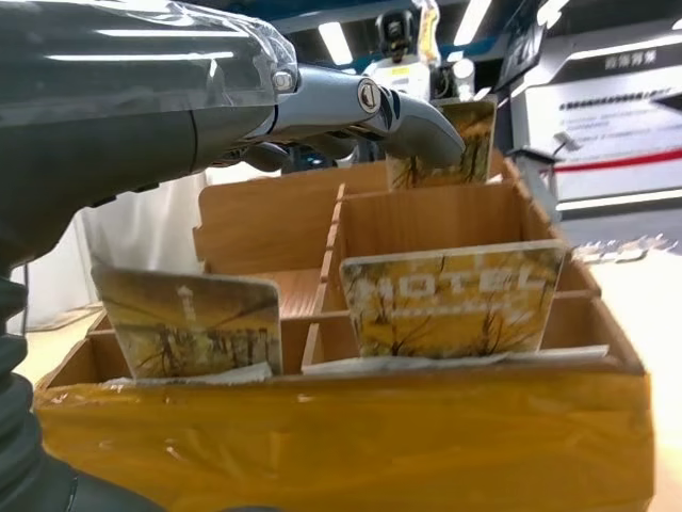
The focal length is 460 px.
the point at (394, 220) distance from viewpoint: 10 inches
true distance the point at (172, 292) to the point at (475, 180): 7 inches
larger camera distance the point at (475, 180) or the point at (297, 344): the point at (475, 180)
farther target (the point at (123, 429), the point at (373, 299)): the point at (123, 429)
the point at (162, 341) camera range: 6 inches
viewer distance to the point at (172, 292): 5 inches
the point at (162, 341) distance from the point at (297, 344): 2 inches
